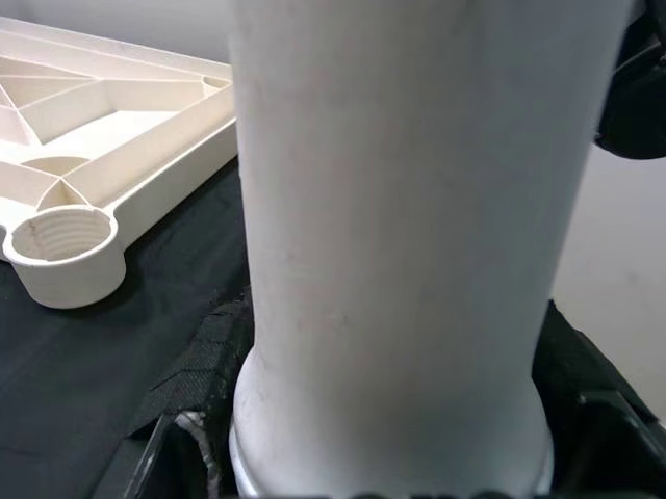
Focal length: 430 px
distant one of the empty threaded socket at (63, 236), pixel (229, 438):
empty threaded socket at (63, 236)
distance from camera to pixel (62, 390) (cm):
21.0
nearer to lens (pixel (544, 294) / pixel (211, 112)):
pixel (544, 294)
